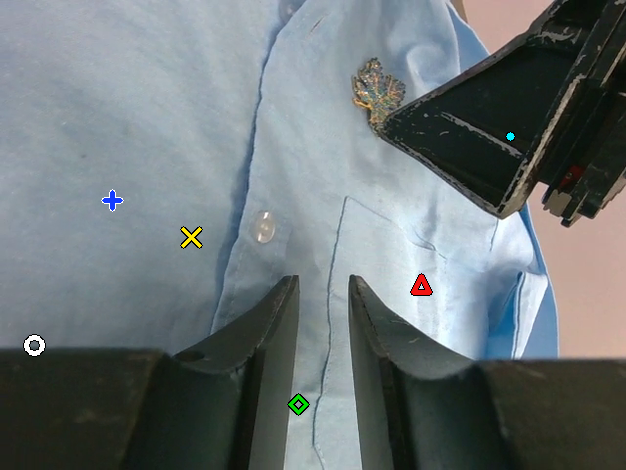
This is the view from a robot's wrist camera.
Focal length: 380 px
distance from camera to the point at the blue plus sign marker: 10.1 centimeters
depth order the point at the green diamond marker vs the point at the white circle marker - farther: the point at the green diamond marker
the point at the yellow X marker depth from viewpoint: 11.8 centimeters
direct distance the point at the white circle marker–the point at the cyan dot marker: 16.8 centimeters
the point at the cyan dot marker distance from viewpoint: 15.0 centimeters
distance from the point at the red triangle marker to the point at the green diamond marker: 10.6 centimeters
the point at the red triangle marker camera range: 22.1 centimeters
